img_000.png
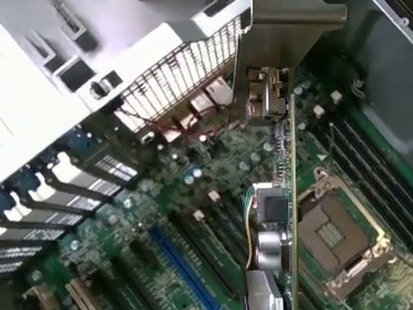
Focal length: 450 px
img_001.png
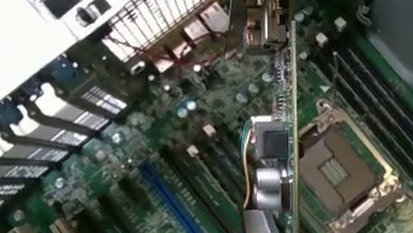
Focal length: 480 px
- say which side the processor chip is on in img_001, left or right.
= right
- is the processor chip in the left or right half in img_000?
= right
